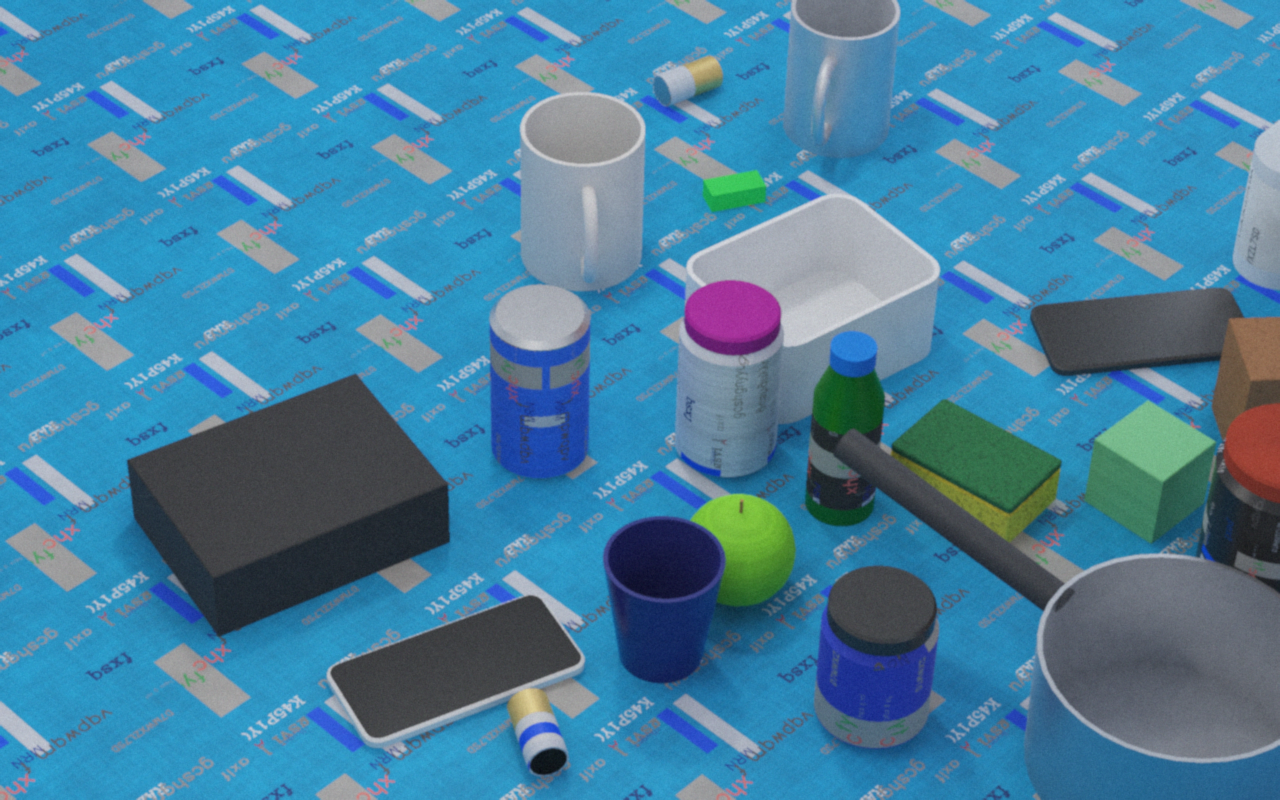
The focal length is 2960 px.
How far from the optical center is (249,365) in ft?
6.797

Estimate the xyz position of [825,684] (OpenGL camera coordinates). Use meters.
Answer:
(0.113, -0.173, -1.799)

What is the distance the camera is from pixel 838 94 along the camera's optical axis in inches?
87.78

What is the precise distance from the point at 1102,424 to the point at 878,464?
27.3cm

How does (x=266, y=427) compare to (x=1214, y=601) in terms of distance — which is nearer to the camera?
(x=1214, y=601)

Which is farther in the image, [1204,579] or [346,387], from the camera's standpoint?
[346,387]

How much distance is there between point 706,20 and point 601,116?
294 millimetres

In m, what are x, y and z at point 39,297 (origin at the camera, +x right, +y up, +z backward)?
(-0.431, 0.074, -2.122)

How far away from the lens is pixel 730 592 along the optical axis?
1.872 m

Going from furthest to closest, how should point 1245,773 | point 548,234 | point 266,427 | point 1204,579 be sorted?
point 548,234 → point 266,427 → point 1204,579 → point 1245,773

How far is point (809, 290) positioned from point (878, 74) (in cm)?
19.5

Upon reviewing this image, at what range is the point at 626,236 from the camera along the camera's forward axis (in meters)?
2.126

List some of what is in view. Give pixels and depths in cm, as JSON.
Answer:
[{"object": "block", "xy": [734, 191], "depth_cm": 220.9}, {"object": "bottle", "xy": [832, 418], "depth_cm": 190.4}]

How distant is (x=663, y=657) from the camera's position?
183.3 cm

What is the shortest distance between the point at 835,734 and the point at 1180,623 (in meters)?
0.229

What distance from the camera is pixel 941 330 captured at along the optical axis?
2.118 m

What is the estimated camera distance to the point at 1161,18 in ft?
7.943

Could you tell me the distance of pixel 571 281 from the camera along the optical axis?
2136 millimetres
